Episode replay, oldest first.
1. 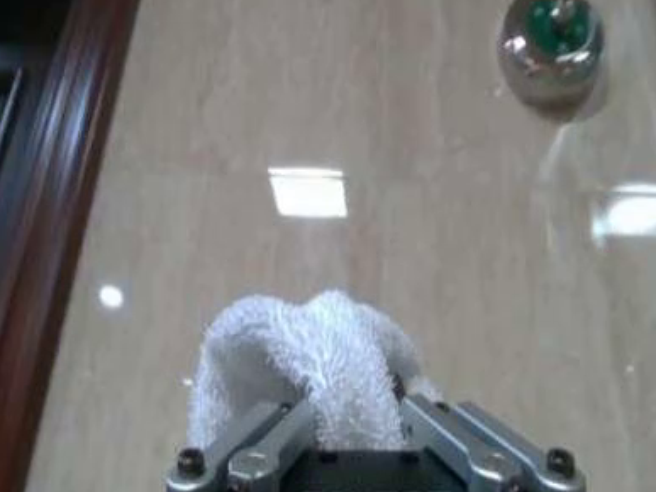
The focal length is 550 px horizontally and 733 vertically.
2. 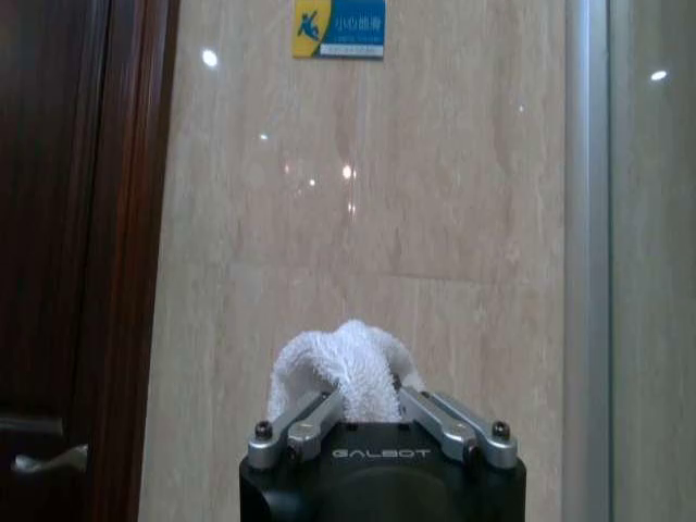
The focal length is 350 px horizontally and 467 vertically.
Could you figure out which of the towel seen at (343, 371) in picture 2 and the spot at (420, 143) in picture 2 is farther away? The spot at (420, 143) in picture 2.
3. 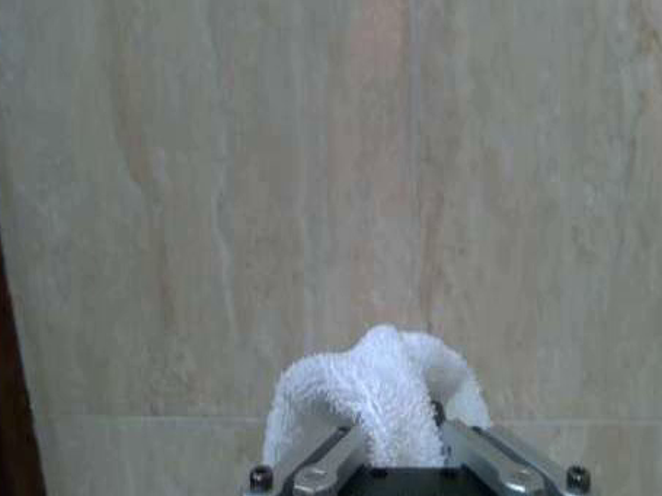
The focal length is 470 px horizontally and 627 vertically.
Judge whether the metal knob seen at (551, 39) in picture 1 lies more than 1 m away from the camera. No.
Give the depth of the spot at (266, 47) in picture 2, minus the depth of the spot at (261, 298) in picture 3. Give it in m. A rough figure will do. 0.19 m.
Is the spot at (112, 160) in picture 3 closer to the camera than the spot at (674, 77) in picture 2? Yes.
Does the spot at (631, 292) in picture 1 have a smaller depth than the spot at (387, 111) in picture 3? No.
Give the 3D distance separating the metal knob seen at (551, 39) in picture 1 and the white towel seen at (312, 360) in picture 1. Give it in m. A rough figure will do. Roughly 0.41 m.
